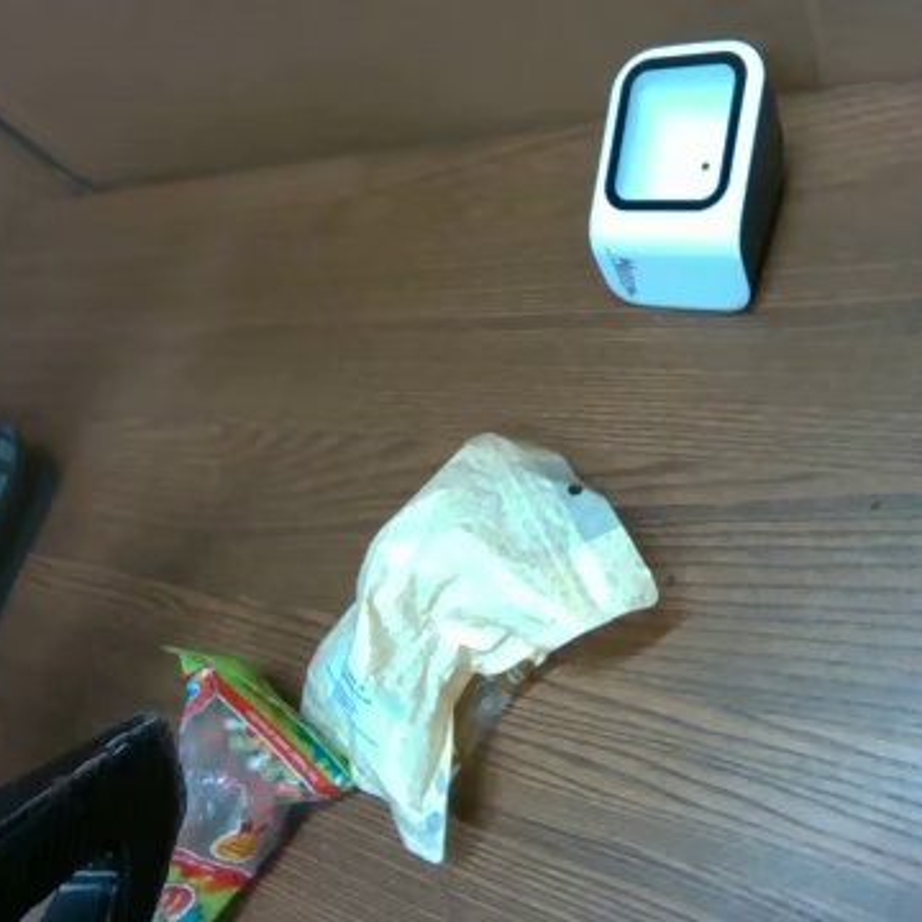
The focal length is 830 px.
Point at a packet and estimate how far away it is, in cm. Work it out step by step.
Location: (500, 564)
Opposite edges: (351, 766), (582, 489)
Apparent size = sqrt((582 - 351)^2 + (766 - 489)^2) = 361 px
Real size: about 18.2 cm
Depth = focal length * real size / apparent size = 830 * 18.2 / 361 = 41.8 cm
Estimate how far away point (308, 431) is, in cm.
58.6
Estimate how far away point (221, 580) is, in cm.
56.0
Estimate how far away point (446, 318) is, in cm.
57.3
